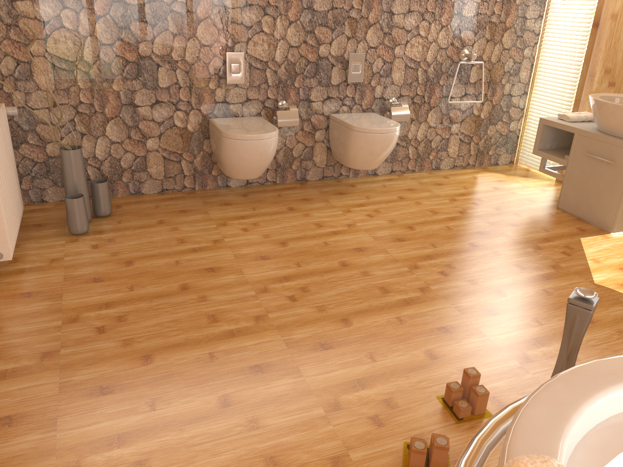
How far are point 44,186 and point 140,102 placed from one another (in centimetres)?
80

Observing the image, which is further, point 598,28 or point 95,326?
point 598,28

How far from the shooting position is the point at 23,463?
62.1 inches

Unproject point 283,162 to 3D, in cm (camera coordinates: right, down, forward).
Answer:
(-21, -52, 394)

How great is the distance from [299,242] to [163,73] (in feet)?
4.59

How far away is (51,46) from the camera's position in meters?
3.12

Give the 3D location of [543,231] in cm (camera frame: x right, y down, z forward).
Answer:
(145, -1, 338)

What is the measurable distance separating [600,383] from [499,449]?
2.90 ft

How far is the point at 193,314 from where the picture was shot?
2347 mm

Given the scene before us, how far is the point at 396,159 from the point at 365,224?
111 centimetres

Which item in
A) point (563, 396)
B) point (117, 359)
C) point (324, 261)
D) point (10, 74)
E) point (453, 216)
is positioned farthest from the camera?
point (453, 216)

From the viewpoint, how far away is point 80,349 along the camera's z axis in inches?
82.1

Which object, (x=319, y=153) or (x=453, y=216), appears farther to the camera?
(x=319, y=153)

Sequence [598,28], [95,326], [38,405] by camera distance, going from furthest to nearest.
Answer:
1. [598,28]
2. [95,326]
3. [38,405]

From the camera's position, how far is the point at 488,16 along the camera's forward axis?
4.09 m

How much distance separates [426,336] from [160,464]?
1.17 meters

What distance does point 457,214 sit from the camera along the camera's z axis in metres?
3.58

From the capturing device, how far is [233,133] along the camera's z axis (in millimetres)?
3250

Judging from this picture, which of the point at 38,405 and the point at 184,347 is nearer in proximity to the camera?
the point at 38,405

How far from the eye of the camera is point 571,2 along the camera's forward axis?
4.09 metres

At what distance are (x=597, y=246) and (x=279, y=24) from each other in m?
2.42

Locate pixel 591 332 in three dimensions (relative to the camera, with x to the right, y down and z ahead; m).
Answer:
(1.22, 0.43, 2.35)

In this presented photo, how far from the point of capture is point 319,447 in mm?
1684
